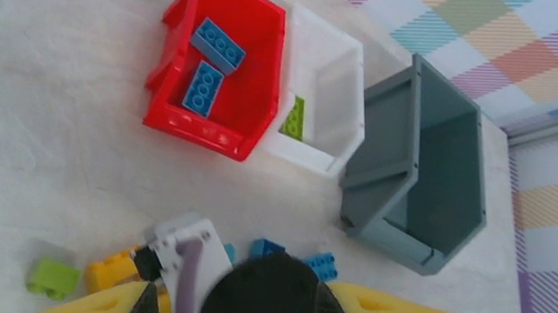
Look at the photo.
Drawing a vertical divider line midway between the lime green brick seen at (52, 278) and the blue brick seen at (220, 49), which side of it is the lime green brick seen at (52, 278) on, right or left? Answer: Left
After rotating the picture a whole turn, is the lime green brick seen at (52, 278) on the left or right of the blue brick seen at (220, 49)? Answer: Left
If a waterline drawn on the image rose steadily from its bottom edge, which of the blue brick seen at (220, 49) or the lime green brick seen at (52, 278) would it reach first? Answer: The lime green brick
Once the picture is rotated 180 degrees, which would have the smaller top-origin y pixel value, the lime green brick seen at (52, 278) or the blue brick seen at (220, 49)? Answer: The lime green brick
